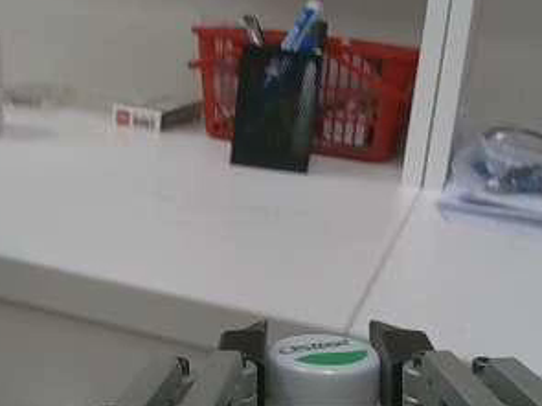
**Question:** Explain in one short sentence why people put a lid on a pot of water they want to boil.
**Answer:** A lid keeps heat and steam in, so the water boils sooner.

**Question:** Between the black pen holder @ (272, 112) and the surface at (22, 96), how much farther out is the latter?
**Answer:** 19.2 cm.

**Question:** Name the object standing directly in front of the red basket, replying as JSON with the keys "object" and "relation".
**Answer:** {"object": "black pen holder", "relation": "in front of the red basket"}

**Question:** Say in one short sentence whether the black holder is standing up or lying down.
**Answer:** The black holder is standing upright.

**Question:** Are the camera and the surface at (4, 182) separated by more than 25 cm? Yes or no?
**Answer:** Yes.

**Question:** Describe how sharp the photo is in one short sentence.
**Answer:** The photo is rather soft and blurry, with little fine detail.

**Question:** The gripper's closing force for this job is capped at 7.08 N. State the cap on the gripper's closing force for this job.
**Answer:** 7.08 N

